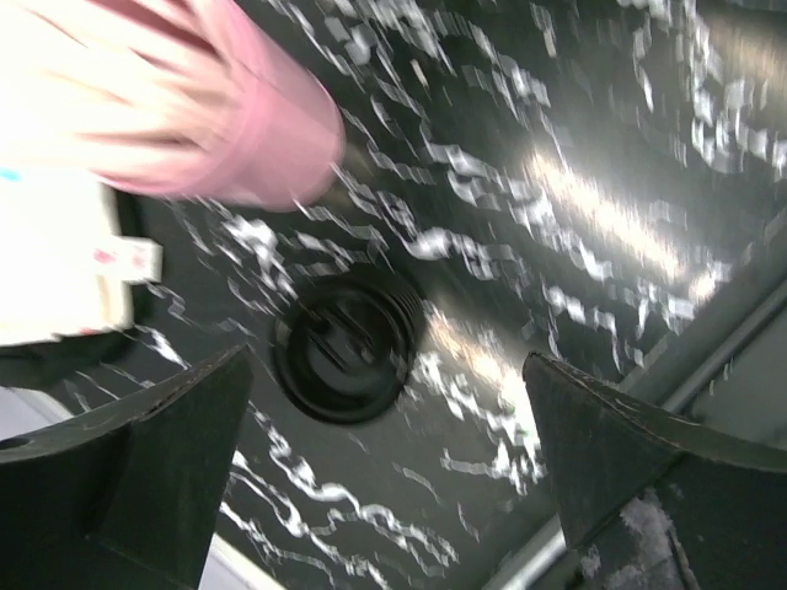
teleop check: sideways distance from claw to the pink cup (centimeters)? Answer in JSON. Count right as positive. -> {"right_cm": -6.4}
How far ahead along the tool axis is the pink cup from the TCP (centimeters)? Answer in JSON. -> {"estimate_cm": 15.1}
